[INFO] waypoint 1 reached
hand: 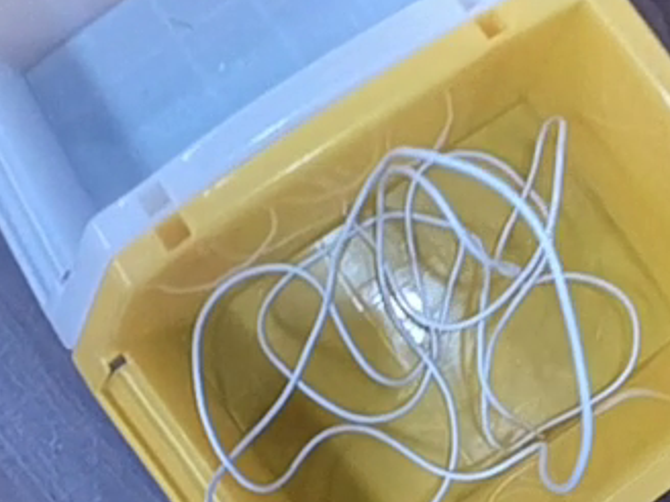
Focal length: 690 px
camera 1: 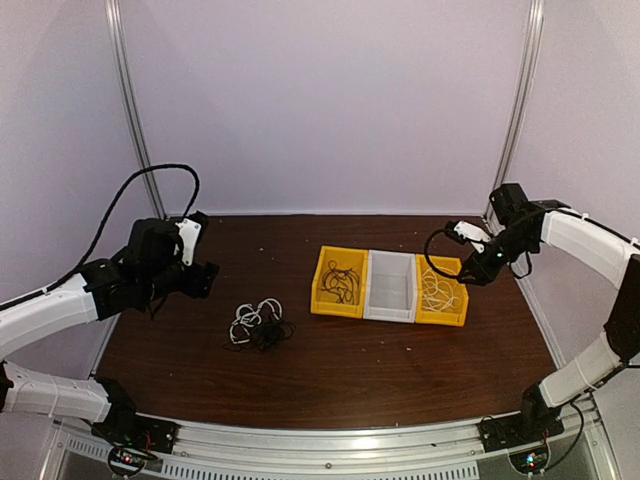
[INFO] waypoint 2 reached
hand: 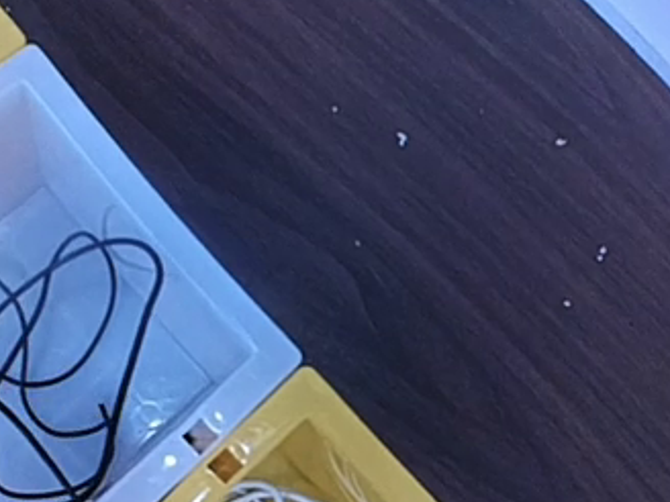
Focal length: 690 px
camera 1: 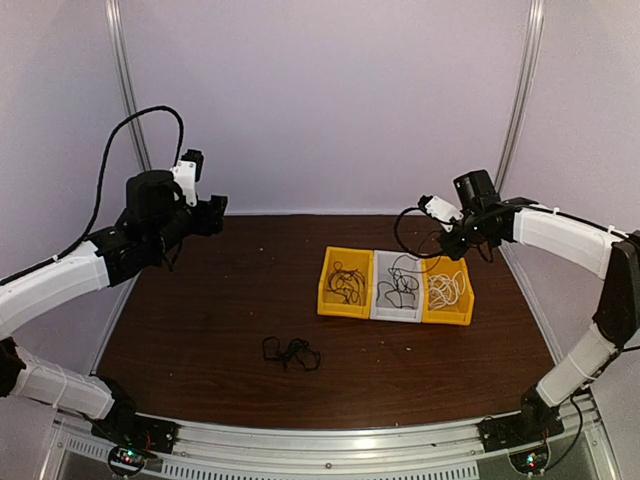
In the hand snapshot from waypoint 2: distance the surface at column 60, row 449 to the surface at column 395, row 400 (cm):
13.0
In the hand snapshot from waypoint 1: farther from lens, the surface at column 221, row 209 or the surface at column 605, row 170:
surface at column 605, row 170
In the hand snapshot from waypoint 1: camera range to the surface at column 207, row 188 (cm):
15.6
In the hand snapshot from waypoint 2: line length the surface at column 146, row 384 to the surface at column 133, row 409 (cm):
1.0
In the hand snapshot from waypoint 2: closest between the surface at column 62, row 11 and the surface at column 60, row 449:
surface at column 60, row 449
